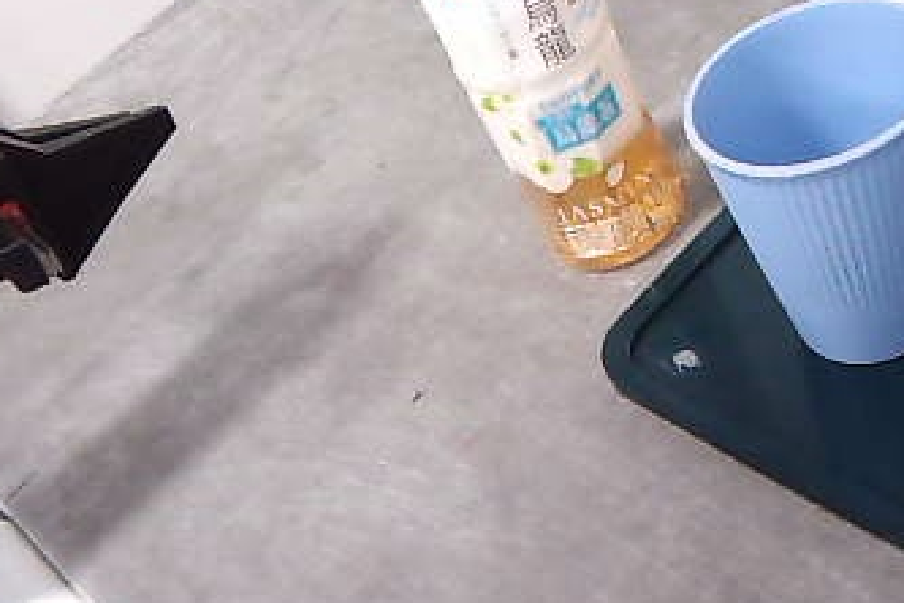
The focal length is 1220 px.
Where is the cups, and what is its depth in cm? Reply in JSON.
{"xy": [834, 167], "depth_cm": 35.7}
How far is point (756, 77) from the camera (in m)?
0.411
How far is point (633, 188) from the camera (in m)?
0.494
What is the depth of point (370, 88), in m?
0.693
